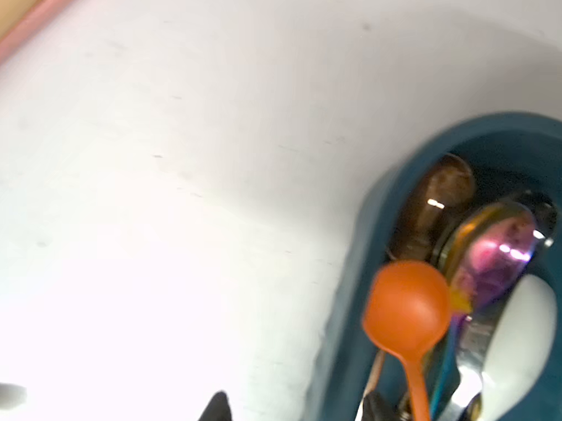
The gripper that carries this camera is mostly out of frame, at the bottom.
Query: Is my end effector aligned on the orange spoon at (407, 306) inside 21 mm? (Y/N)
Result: N
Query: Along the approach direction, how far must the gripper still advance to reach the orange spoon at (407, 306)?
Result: about 56 mm
